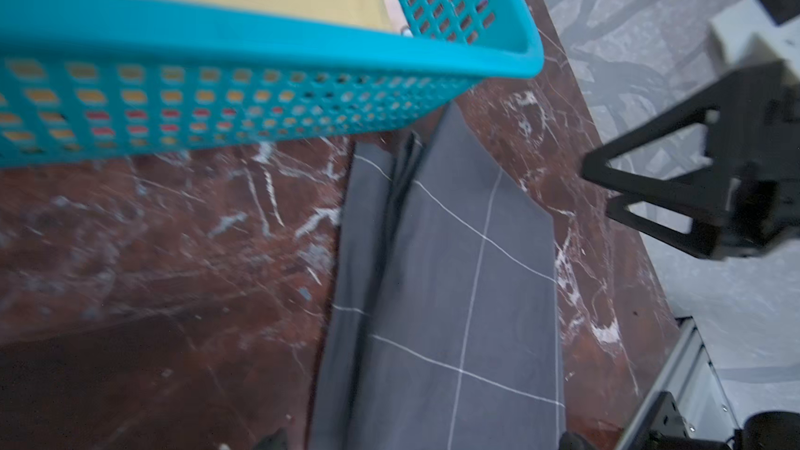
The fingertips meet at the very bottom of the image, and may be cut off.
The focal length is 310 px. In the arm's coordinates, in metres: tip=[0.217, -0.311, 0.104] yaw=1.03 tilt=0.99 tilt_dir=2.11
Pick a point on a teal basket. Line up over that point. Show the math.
Teal basket: at (106, 76)
Going straight down, the gripper lands at: (320, 428)
Offset right in the image: about -0.098 m
Offset up in the image: about 0.097 m
Image right, in the arm's axes = (cos(yaw), sin(yaw)) = (cos(1.03), sin(1.03)) = (0.515, 0.857)
Image up, in the arm's axes = (-sin(yaw), cos(yaw)) = (-0.857, 0.515)
Move = offset right * image right + offset up * image up = -0.098 * (0.515, 0.857) + 0.097 * (-0.857, 0.515) = (-0.134, -0.034) m
Goal = tip + move = (0.217, -0.311) + (-0.134, -0.034) = (0.083, -0.345) m
Length of the move = sqrt((-0.134)^2 + (-0.034)^2) = 0.138 m
Lined up already (within 0.02 m)? 0.138 >= 0.02, so no
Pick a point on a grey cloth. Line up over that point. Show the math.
Grey cloth: at (439, 420)
Going straight down, the gripper lands at: (320, 428)
Offset right in the image: about 0.068 m
Offset up in the image: about 0.003 m
Image right, in the arm's axes = (cos(yaw), sin(yaw)) = (cos(1.03), sin(1.03)) = (0.515, 0.857)
Image up, in the arm's axes = (-sin(yaw), cos(yaw)) = (-0.857, 0.515)
Move = offset right * image right + offset up * image up = 0.068 * (0.515, 0.857) + 0.003 * (-0.857, 0.515) = (0.032, 0.060) m
Goal = tip + move = (0.217, -0.311) + (0.032, 0.060) = (0.249, -0.251) m
Length of the move = sqrt(0.032^2 + 0.060^2) = 0.068 m
Lined up already (within 0.02 m)? 0.068 >= 0.02, so no
